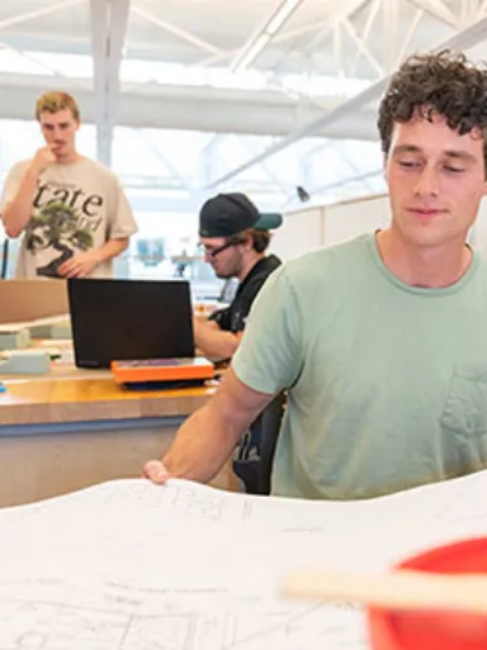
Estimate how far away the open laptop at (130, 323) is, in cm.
180.0
